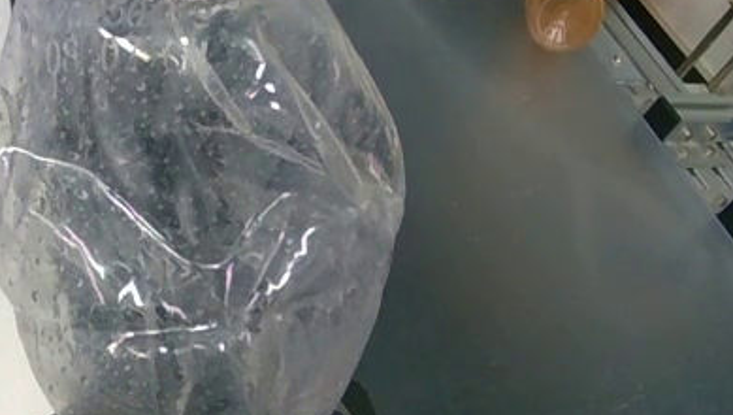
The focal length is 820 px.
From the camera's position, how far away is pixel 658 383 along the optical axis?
1.862 feet

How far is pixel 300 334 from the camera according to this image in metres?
0.084

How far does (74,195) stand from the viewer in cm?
7.9

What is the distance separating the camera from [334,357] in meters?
0.090

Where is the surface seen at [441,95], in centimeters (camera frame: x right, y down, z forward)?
(5.9, -9.1, 69.8)

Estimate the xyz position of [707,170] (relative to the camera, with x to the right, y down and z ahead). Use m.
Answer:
(0.291, -0.030, 0.756)

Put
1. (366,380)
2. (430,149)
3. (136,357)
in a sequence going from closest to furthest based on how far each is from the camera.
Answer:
(136,357)
(366,380)
(430,149)

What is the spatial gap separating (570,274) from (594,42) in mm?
324

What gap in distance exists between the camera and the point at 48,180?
0.262 feet

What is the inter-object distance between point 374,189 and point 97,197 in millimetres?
31

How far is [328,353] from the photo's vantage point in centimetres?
8.9

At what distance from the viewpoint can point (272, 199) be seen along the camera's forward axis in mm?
83

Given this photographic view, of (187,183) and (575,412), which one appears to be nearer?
(187,183)

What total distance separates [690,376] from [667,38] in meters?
2.215

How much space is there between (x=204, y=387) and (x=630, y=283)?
0.584 m

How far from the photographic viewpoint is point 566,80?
0.784 metres

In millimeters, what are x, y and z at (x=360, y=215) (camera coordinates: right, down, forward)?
(-1, 1, 90)

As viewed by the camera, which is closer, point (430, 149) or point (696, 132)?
point (430, 149)

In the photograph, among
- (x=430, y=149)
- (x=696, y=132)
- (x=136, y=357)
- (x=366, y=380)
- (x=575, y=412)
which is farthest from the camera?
(x=696, y=132)

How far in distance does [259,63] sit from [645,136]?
731mm

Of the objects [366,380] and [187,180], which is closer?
[187,180]

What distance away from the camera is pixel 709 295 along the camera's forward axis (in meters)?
0.650

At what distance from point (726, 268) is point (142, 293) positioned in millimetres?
675
